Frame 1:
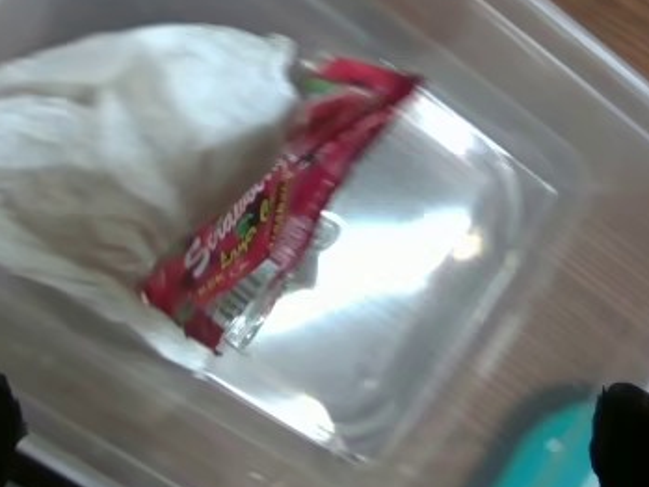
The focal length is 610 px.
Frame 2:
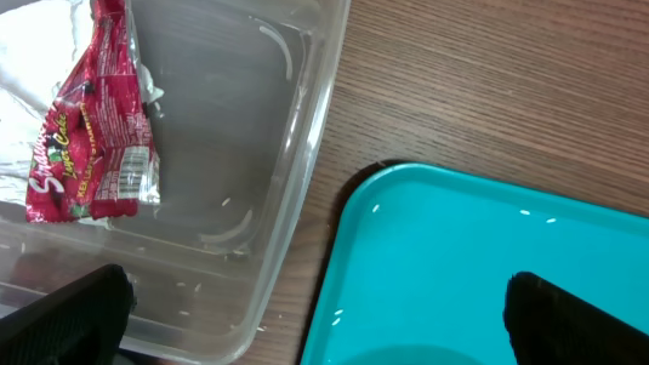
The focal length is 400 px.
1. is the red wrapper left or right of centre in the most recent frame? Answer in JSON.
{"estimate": "left"}
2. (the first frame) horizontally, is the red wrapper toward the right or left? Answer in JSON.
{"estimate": "left"}
